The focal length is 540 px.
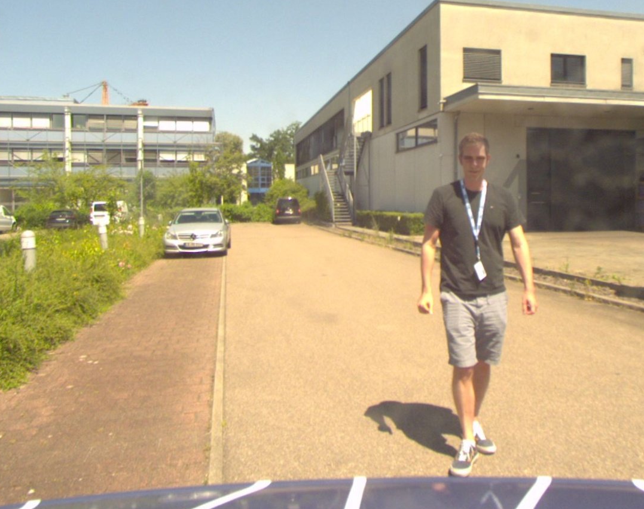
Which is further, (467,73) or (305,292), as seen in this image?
(467,73)

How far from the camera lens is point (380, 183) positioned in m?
29.1

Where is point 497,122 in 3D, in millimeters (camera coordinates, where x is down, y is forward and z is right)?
(-5173, 20562, 6953)

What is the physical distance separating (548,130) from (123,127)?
3959 centimetres

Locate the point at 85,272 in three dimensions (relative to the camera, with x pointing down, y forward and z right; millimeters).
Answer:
(245, 8903, -3665)

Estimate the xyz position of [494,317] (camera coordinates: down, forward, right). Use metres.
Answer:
(0.36, 3.11, 1.01)

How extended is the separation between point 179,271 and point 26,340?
326 inches

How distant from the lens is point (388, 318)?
24.8ft

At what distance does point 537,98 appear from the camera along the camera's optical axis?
17567mm

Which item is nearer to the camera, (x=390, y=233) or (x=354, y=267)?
(x=354, y=267)

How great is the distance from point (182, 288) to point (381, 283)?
386 cm

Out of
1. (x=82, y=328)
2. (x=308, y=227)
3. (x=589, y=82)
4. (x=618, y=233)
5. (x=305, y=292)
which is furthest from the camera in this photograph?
(x=308, y=227)

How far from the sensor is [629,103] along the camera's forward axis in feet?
59.5

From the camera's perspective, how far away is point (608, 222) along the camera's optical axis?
72.8ft

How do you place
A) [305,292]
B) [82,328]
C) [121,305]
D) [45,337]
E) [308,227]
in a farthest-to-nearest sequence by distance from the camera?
[308,227]
[305,292]
[121,305]
[82,328]
[45,337]

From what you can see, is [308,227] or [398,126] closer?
[398,126]

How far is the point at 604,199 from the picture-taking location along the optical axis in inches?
867

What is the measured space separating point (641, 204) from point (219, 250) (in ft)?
56.0

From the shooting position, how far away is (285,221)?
3753 cm

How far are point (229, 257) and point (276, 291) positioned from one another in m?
7.00

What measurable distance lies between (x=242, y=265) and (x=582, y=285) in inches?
337

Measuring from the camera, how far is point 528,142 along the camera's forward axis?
21.3m

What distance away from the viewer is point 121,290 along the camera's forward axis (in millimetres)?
10567
